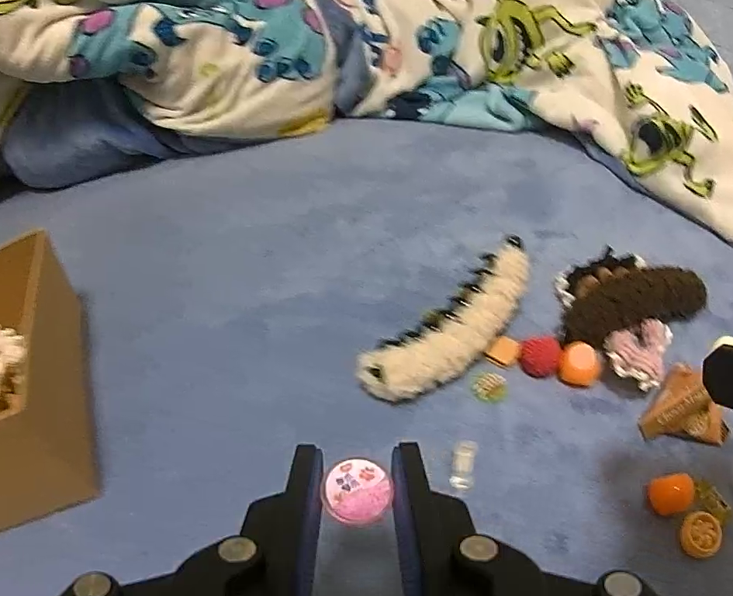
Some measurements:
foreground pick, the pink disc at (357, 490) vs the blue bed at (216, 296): the pink disc
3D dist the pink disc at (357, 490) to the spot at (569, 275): 26.1 centimetres
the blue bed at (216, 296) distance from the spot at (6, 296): 17.0 centimetres
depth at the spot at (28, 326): 20.2 centimetres
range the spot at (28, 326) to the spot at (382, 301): 21.9 centimetres
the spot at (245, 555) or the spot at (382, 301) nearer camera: the spot at (245, 555)
